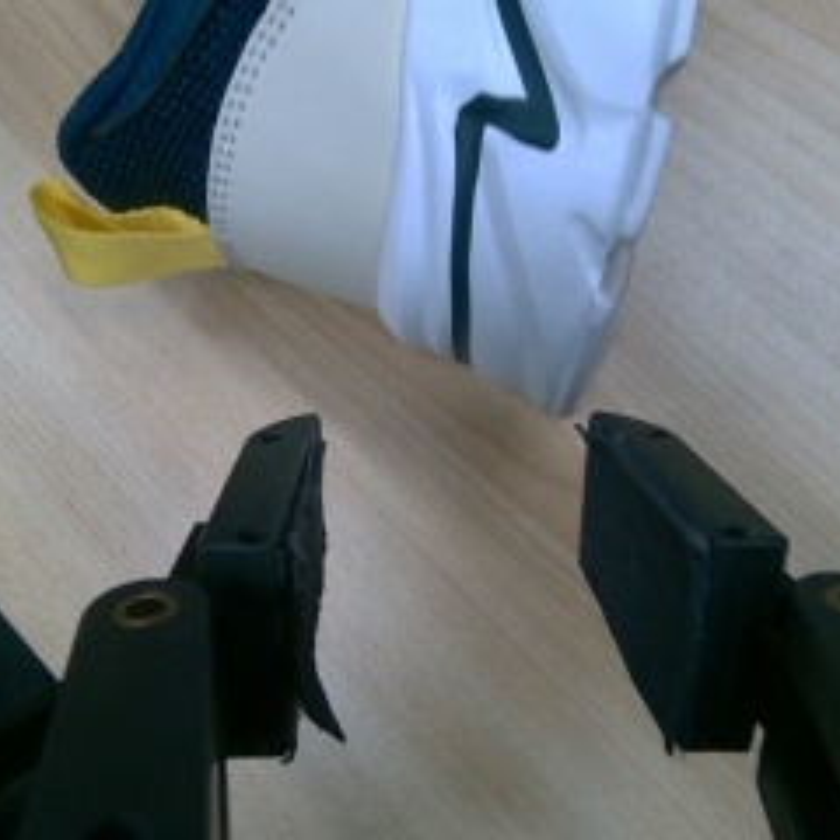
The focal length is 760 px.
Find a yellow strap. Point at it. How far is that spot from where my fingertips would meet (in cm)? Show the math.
Where the fingertips would meet: pixel (450, 464), depth ≈ 11.2 cm
Yellow strap: pixel (148, 243), depth ≈ 13.7 cm
Forward = object depth - fingertip depth = 13.7 - 11.2 = 2.5 cm
Right of the fingertips ≈ -5.2 cm
Down from the fingertips ≈ -3.8 cm
Distance = √(forward² + right² + down²) = √(2.5² + (-5.2)² + (-3.8)²) = 6.9 cm
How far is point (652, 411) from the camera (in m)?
0.165
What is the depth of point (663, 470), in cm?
8.5
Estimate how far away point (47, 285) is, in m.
0.186
